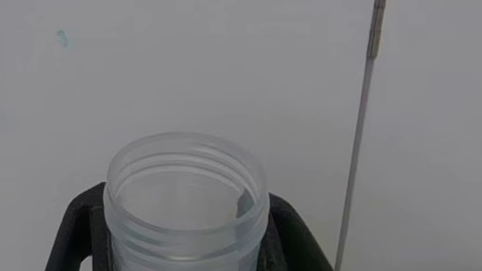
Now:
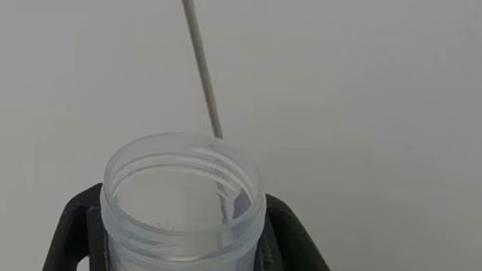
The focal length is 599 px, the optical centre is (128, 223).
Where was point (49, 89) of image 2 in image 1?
out of view
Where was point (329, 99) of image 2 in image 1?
out of view
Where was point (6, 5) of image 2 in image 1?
out of view
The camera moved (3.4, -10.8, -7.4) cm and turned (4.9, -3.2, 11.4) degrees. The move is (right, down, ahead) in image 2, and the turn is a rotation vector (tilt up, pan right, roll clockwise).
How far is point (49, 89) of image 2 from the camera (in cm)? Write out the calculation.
Match in image 1: out of view, so can't triangulate
Estimated depth ≈ 26.2 cm
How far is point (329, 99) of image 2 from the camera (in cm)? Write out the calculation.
Match in image 1: out of view, so can't triangulate
Estimated depth ≈ 28.6 cm
